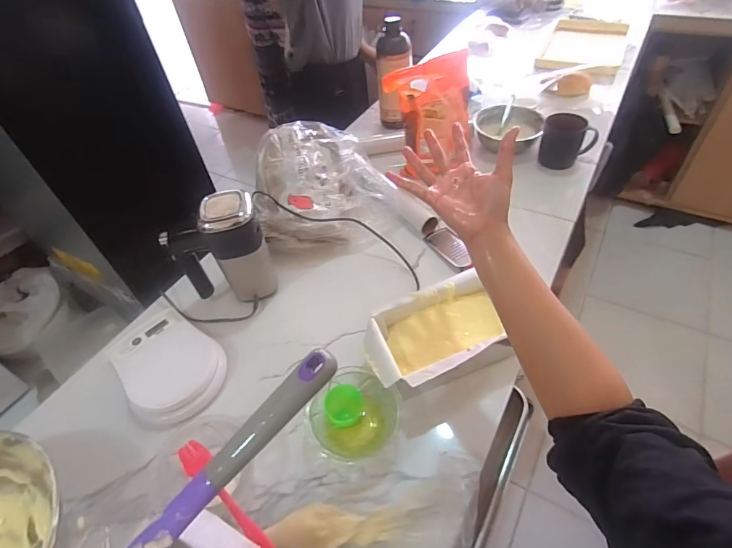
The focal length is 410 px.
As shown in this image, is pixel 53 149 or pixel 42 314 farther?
pixel 42 314

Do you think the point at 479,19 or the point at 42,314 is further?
the point at 42,314

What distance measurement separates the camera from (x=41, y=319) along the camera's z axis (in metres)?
1.61

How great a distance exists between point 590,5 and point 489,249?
1653mm

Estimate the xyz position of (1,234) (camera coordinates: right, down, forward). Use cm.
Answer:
(-134.6, -14.9, 151.0)

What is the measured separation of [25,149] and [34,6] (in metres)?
0.36

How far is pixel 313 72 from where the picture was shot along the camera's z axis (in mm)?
1212

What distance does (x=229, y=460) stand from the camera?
1.101 ft

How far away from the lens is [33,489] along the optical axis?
0.53 m

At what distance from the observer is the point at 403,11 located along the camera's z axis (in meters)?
1.89

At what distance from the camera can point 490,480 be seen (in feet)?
1.97

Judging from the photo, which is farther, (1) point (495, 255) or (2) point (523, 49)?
(2) point (523, 49)

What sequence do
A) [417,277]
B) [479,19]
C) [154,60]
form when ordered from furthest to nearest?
[479,19]
[154,60]
[417,277]

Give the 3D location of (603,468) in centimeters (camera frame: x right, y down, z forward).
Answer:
(17.4, 14.2, 31.2)

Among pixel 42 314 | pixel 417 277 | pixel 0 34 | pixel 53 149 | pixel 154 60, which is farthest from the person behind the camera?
pixel 42 314

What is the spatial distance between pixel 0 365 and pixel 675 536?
76.85 inches

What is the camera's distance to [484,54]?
4.432 ft

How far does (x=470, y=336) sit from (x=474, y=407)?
0.09 metres

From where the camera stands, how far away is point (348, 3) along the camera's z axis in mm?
1156

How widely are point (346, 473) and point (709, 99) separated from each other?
205.0cm

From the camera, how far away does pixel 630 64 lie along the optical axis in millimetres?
1189

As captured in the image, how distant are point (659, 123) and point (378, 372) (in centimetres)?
190.9

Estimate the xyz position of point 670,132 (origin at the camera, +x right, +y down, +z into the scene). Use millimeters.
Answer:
(1236, -579, 1672)
